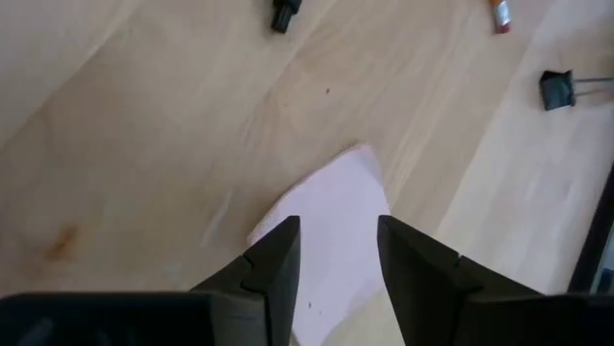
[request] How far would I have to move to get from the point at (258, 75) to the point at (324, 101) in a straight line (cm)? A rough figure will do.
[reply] 3 cm.
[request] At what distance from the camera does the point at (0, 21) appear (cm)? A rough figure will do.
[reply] 8 cm.
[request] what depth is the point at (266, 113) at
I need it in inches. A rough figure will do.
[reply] 5 in.
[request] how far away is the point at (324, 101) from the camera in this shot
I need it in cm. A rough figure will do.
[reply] 14 cm.
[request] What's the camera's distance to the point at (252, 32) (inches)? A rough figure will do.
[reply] 4 in.
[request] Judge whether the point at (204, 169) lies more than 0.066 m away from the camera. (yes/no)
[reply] Yes.
